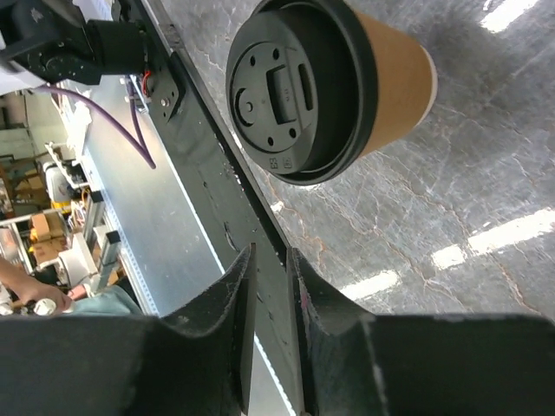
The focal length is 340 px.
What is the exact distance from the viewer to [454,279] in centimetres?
22.3

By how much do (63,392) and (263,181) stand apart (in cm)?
31.8

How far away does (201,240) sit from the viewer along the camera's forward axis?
18.86 inches

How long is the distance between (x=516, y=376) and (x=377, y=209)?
22.9cm

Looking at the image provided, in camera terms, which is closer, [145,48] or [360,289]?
[360,289]

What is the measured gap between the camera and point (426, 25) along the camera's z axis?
19.5cm

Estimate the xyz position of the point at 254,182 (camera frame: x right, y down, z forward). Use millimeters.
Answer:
(-23, -28, 363)

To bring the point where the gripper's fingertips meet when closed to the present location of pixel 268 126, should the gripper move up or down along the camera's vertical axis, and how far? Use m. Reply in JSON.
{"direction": "up", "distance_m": 0.060}

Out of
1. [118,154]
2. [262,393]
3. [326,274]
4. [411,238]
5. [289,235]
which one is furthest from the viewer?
[118,154]

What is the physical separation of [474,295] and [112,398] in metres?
0.235

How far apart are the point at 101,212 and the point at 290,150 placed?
2.613ft

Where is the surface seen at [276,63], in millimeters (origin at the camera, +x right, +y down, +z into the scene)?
(0, -62, 144)

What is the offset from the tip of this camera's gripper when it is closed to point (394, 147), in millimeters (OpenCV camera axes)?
(82, -62, 82)

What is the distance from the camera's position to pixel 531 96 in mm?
169

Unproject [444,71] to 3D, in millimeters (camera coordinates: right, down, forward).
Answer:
(98, -80, 195)

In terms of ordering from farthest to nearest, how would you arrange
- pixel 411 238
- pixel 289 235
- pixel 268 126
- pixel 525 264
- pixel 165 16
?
1. pixel 165 16
2. pixel 289 235
3. pixel 411 238
4. pixel 525 264
5. pixel 268 126

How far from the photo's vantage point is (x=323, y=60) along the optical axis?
128 millimetres

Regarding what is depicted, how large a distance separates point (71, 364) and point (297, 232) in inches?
11.75

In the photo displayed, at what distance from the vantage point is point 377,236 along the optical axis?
0.259 meters

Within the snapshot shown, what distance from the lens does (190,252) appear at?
51.8 centimetres

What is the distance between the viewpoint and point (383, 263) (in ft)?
0.857

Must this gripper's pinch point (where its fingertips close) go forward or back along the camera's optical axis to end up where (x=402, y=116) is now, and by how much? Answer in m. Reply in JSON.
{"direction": "forward", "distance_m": 0.023}

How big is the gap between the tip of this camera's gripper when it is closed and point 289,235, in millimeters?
188

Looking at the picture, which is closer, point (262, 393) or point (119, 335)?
point (119, 335)

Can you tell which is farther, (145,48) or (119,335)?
(145,48)

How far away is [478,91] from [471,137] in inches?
0.99

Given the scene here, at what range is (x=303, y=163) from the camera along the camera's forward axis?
0.495ft
